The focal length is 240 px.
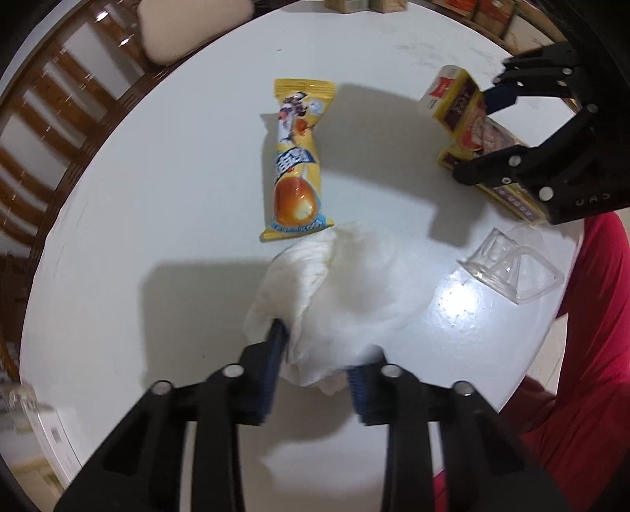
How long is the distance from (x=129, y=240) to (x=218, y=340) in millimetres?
115

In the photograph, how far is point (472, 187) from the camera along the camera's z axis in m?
0.132

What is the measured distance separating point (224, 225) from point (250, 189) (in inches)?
1.15

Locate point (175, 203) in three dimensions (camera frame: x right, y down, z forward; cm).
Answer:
(-10.2, -4.5, 15.4)

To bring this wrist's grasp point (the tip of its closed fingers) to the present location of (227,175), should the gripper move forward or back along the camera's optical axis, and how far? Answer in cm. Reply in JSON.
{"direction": "forward", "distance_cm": 2.2}

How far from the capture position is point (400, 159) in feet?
0.462

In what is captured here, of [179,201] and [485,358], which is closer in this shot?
[485,358]

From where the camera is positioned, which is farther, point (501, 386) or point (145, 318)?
point (145, 318)

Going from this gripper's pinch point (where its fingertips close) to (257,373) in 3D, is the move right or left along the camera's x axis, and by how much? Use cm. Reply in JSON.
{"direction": "left", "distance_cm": 1.9}

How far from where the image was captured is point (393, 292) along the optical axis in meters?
0.090

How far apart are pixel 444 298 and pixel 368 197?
0.075 m

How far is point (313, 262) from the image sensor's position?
105 mm

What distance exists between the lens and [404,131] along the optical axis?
14.4 cm

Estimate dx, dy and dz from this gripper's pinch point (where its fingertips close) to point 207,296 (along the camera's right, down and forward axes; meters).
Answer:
(-0.066, -0.015, 0.010)

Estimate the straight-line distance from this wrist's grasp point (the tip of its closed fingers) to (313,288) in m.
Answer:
0.039

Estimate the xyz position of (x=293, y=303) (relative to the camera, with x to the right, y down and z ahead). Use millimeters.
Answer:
(-8, 16, 100)

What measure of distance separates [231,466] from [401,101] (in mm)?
225

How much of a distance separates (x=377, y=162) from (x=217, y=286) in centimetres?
12.8

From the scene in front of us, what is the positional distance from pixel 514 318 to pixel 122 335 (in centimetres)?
28.9

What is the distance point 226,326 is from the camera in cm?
13.6

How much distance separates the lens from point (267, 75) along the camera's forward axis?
0.551 ft

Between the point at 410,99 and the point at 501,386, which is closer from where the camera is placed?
the point at 501,386

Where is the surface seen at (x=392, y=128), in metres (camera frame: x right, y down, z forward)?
(0.057, -0.097, 0.145)

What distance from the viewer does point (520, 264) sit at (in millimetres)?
121

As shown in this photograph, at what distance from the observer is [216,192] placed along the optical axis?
0.151 meters
